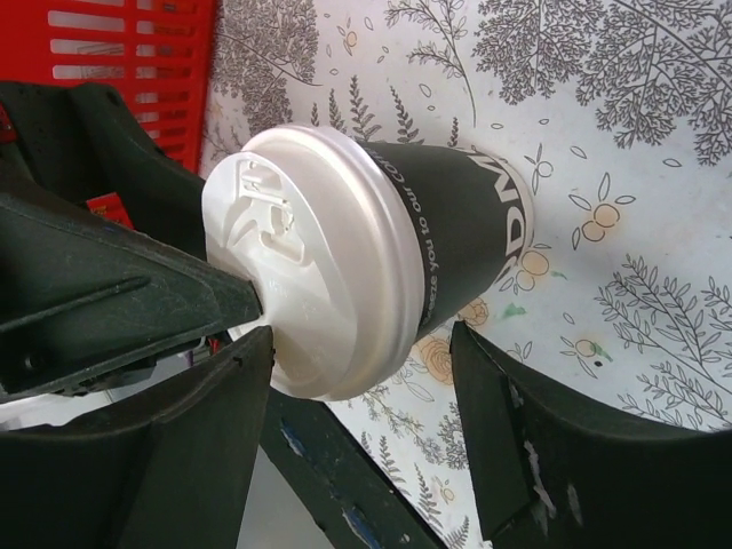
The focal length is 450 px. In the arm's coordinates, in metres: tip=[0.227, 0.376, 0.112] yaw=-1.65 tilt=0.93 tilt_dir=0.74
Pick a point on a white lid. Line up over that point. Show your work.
White lid: pixel (305, 220)
Where the gripper would land: (362, 337)
Gap right in the picture: about 0.006 m, ignoring height (the point only appears left of the landing spot because of the viewpoint)
Gap up in the picture: about 0.043 m
Picture right, in the arm's axes = (cos(yaw), sin(yaw)) = (cos(-1.65), sin(-1.65)) = (-0.079, -0.997)
Picture up, in the arm's axes = (-sin(yaw), cos(yaw)) = (0.997, -0.079)
Move = gap right * picture right + gap up * picture up = 0.006 * (-0.079, -0.997) + 0.043 * (0.997, -0.079) = (0.042, -0.009) m
New position = tip + move = (0.227, 0.376) + (0.042, -0.009) = (0.269, 0.367) m
Distance to move = sqrt(0.042^2 + (-0.009)^2) = 0.043 m
Lined up before the move (within 0.02 m)? 0.043 >= 0.02, so no
